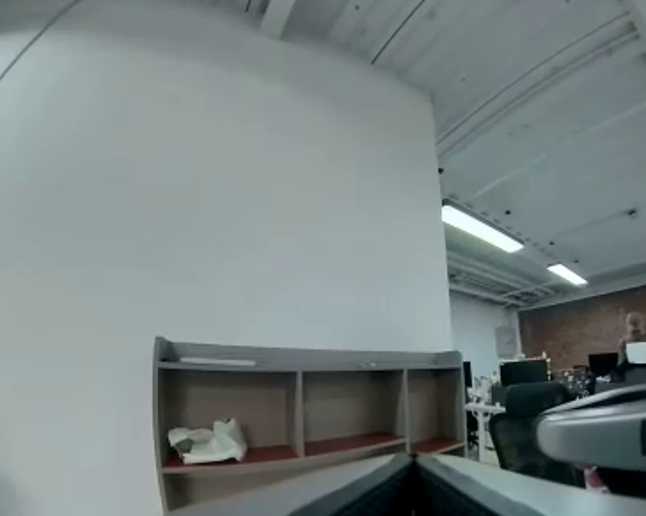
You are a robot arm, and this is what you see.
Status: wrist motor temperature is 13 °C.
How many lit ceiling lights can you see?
Two lights.
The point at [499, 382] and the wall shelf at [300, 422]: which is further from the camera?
The point at [499, 382]
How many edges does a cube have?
A cube has twelve edges.
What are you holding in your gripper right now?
Your camera view shows nothing held in the gripper.
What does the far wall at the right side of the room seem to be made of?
It seems to be made of brick.
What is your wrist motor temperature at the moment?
The wrist motor temperature is 13 °C.
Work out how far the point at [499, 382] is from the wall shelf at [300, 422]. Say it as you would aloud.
Three hundred thirteen centimetres
